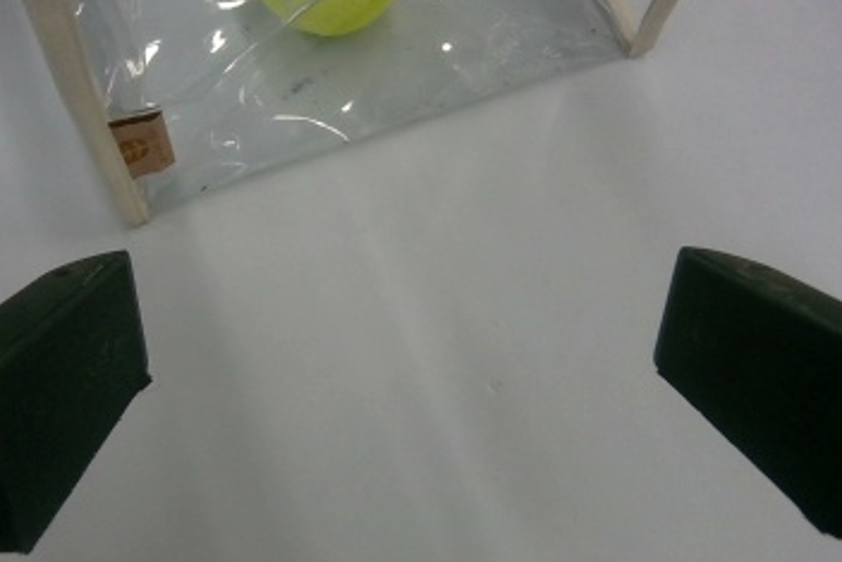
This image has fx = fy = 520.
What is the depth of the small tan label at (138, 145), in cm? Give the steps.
True span ≈ 1.6 cm
Edge pixels: (121, 150), (169, 137)
Span in the image = √((169 − 121)² + (150 − 137)²) = 50 px
Distance from the camera = focal length × true span / span in the image = 520 × 1.6 / 50 = 16.6 cm
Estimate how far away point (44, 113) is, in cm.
22.7
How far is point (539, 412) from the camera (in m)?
0.206
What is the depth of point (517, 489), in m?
0.200
